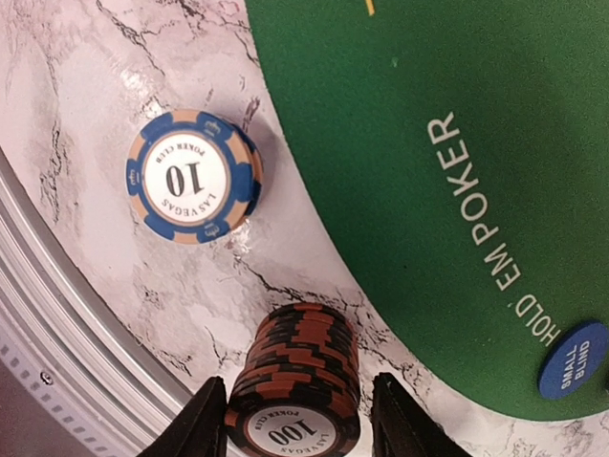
(1) is pixel (519, 314) closer than 50 mm to the camera
(Y/N)
Solution: N
(2) How far is pixel (333, 268) from where the picture was taken? No need to be exact.
Solution: 113 mm
(3) i need the depth for pixel (187, 139)
No need to be exact.
Solution: 85 mm
(4) How far does pixel (296, 62) lie from the point of view of this shot? No need to be exact.
Solution: 91 mm
(5) How far is pixel (97, 248) to pixel (519, 314)? No need to be exact.
Solution: 176 mm
